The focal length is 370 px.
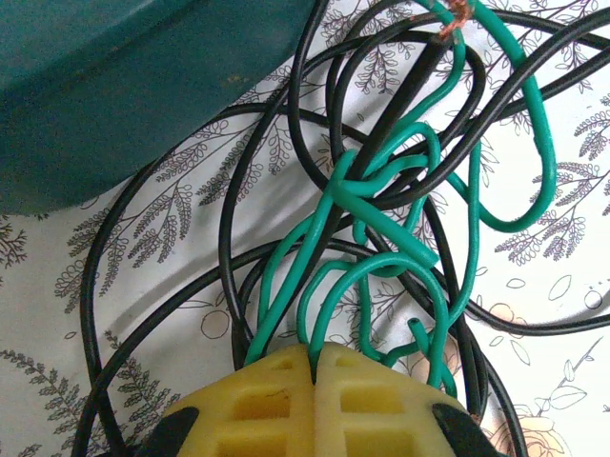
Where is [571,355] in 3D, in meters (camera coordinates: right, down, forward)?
(0.081, 0.039, 0.114)

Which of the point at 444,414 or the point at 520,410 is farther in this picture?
the point at 520,410

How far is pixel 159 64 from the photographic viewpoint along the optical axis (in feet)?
0.225

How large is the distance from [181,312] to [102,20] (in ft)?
0.256

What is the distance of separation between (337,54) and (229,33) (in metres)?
0.056

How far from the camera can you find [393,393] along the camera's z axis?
0.069m

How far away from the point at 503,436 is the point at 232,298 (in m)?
0.088

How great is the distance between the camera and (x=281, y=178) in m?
0.119

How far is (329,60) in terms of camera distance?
129mm

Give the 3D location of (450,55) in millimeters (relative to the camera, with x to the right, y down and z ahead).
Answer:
(51, -63, 133)

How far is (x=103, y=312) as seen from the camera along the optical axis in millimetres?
106

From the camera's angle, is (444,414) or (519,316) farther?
(519,316)

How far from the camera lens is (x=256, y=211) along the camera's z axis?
0.116 metres

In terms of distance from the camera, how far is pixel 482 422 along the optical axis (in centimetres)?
10.8

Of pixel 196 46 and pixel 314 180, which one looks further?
pixel 314 180

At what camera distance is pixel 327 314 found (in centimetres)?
8.4

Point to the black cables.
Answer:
(412, 92)
